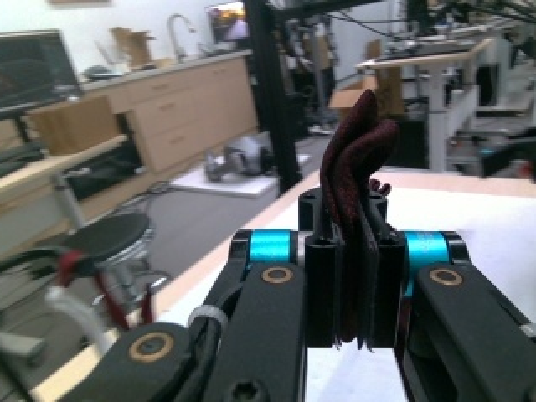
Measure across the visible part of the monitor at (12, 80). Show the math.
Physical span ≈ 32.6 cm
Edges: (10, 34), (15, 114)
Apparent span = √((15 - 10)² + (114 - 34)²) = 80 px
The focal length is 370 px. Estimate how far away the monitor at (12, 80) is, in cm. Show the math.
Distance = focal length · physical span / apparent span = 370 · 32.6 / 80 = 150.8 cm
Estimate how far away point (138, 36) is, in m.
2.998
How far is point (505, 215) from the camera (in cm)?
51.7
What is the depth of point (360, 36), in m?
4.225
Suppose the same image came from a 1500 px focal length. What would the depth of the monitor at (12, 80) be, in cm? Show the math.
Distance = focal length · physical span / apparent span = 1500 · 32.6 / 80 = 611.2 cm
